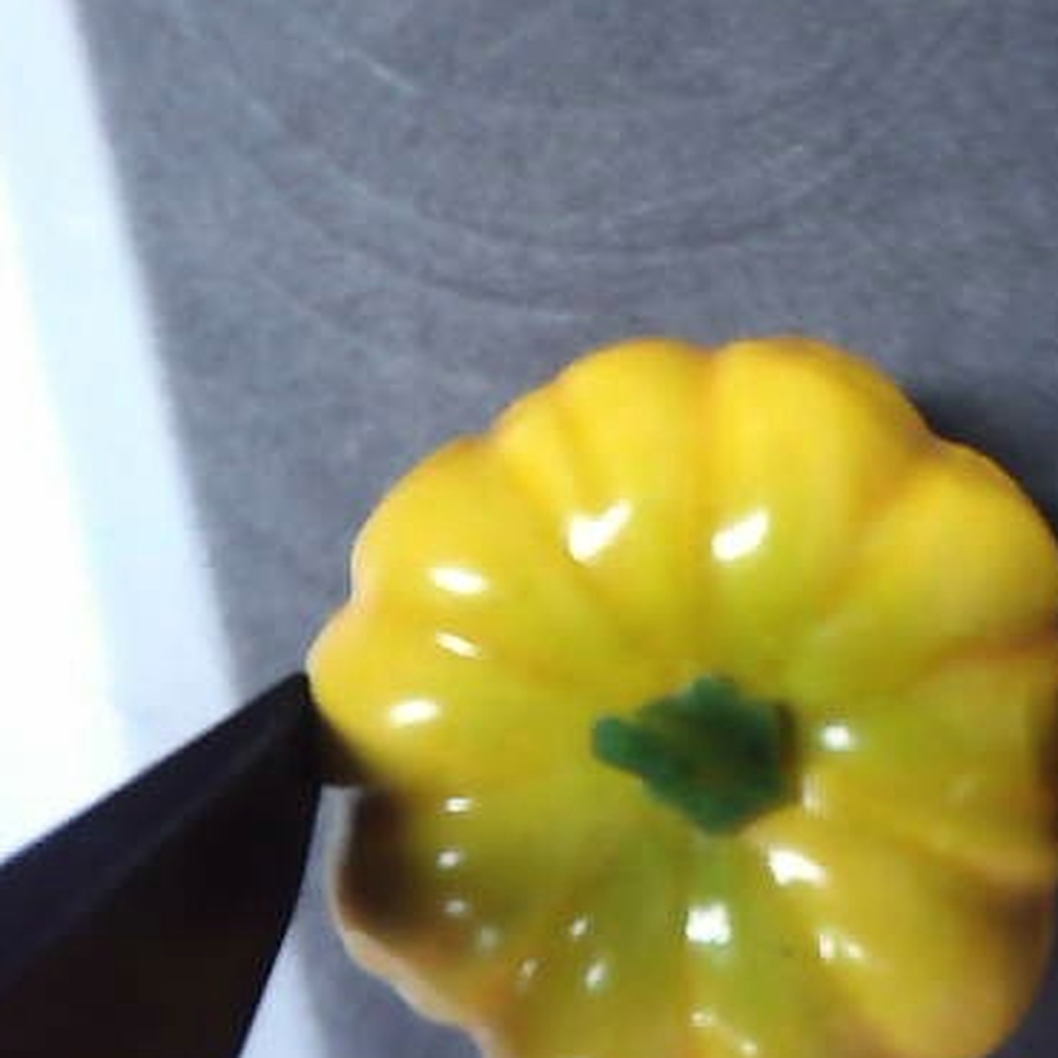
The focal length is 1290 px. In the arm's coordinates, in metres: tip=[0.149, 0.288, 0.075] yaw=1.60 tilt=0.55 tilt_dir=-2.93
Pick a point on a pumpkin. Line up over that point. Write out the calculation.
Pumpkin: pixel (698, 551)
Going straight down, the gripper lands at: (698, 713)
Offset right in the image ≈ 0.001 m
Offset up in the image ≈ 0.015 m
Image right, in the arm's axes = (cos(yaw), sin(yaw)) = (cos(1.60), sin(1.60)) = (-0.029, 1.000)
Image up, in the arm's axes = (-sin(yaw), cos(yaw)) = (-1.000, -0.029)
Move = offset right × image right + offset up × image up = 0.001 × (-0.029, 1.000) + 0.015 × (-1.000, -0.029) = (-0.015, 0.001) m
Goal = tip + move = (0.149, 0.288) + (-0.015, 0.001) = (0.134, 0.289) m
Distance to move = √((-0.015)² + 0.001²) = 0.015 m
Already lined up (within 0.02 m)? 0.015 < 0.02, so yes
